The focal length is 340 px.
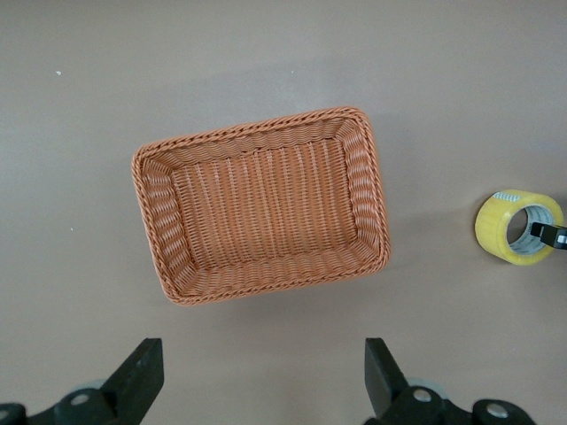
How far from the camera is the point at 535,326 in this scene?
0.58 metres

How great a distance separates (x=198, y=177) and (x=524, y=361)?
2.061 ft

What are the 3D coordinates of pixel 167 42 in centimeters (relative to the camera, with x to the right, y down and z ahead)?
(-17.7, -26.1, 51.0)

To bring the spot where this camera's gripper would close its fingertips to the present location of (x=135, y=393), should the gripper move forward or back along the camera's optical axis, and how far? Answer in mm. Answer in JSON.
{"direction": "back", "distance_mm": 42}

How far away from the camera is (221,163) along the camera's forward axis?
53.1cm

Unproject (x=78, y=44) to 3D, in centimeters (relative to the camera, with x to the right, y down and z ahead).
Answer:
(-31.2, -25.8, 51.0)

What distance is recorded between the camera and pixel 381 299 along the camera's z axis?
567 mm

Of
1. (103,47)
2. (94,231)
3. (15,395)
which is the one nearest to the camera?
(103,47)

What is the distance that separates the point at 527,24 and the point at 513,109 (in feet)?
0.40

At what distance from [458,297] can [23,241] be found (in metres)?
0.72

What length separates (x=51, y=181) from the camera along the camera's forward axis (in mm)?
541

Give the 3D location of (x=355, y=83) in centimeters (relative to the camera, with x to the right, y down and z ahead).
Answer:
(10.5, -20.1, 51.9)

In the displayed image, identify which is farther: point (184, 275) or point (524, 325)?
point (524, 325)

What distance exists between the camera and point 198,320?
0.57 meters

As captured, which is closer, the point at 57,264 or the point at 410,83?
the point at 410,83

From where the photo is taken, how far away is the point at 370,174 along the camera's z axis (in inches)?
18.67

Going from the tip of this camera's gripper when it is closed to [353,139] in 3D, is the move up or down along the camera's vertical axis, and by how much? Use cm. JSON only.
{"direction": "up", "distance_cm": 17.3}

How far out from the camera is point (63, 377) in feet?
1.93

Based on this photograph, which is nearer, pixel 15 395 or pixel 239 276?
pixel 239 276

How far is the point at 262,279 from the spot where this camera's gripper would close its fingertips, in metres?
0.35

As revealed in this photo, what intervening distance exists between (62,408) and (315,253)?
461 millimetres

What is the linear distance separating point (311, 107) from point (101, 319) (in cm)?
48.9

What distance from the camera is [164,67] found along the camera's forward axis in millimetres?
515

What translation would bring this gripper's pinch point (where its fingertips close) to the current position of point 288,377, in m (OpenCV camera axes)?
(0.014, 0.213, 0.419)

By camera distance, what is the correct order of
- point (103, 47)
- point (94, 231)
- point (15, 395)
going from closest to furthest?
point (103, 47) < point (94, 231) < point (15, 395)

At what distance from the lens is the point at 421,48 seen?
20.13 inches

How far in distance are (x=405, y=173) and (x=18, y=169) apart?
0.61 metres
